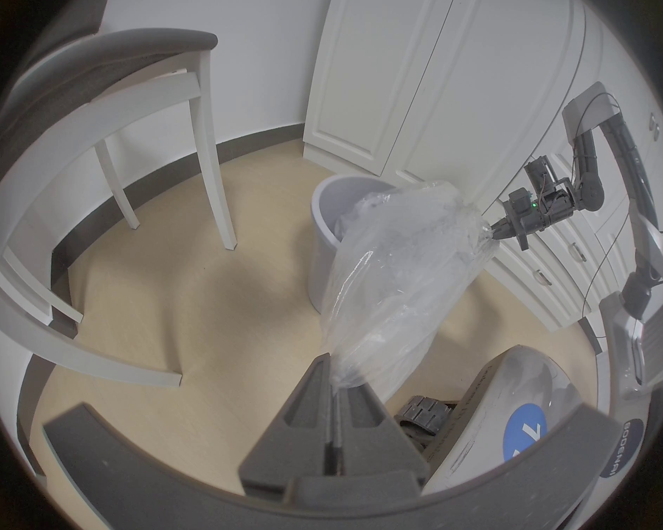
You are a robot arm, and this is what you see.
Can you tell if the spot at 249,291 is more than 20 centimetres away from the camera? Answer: Yep.
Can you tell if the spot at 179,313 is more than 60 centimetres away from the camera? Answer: Nope.
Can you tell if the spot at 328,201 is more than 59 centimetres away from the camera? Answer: Nope.
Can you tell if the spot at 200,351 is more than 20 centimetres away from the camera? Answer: Yep.
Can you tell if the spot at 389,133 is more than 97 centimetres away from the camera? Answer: Nope.
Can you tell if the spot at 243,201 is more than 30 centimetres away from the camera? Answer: Yep.
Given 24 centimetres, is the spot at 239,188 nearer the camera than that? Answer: Nope.
